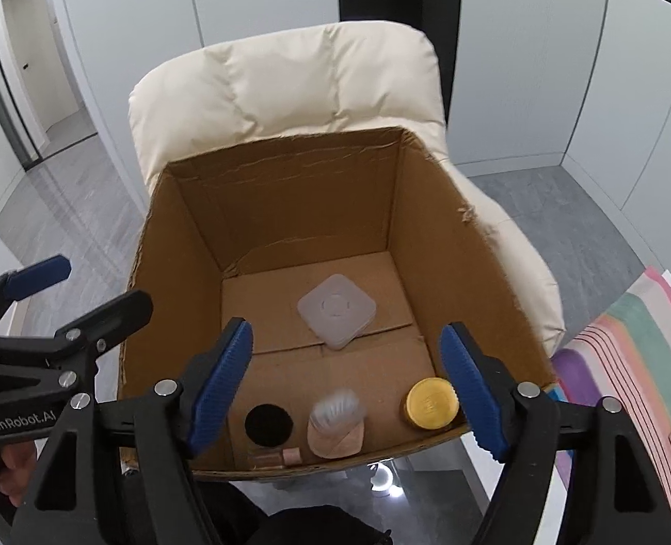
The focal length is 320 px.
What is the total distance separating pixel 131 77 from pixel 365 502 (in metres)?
1.258

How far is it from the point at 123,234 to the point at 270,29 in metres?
1.032

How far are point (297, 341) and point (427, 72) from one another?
0.452 meters

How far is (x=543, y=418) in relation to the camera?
0.210 feet

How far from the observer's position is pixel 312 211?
409mm

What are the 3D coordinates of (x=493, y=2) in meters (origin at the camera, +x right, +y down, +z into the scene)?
(0.486, -0.815, 0.615)

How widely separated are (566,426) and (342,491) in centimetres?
74.2

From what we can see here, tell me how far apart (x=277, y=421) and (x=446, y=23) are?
1.045m

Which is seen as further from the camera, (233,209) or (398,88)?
(398,88)

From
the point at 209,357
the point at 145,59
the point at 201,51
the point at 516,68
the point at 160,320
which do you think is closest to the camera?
the point at 209,357

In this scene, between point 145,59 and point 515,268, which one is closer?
point 515,268

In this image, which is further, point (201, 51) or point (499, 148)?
point (499, 148)

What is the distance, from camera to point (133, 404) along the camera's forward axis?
2.98 inches

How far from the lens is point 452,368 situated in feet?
0.346

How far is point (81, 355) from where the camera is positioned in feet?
0.276

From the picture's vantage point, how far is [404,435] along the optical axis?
0.333 m

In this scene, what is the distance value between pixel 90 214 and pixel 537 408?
183.4 centimetres

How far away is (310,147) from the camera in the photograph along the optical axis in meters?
0.326

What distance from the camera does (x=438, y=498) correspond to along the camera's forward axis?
0.592 m

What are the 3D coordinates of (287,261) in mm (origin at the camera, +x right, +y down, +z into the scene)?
(-72, -15, 472)

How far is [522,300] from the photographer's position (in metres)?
0.329

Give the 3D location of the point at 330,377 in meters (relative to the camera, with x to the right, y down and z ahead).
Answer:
(-0.006, 0.130, 0.381)

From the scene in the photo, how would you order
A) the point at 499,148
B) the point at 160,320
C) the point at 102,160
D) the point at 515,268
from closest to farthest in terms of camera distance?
the point at 160,320 → the point at 515,268 → the point at 499,148 → the point at 102,160
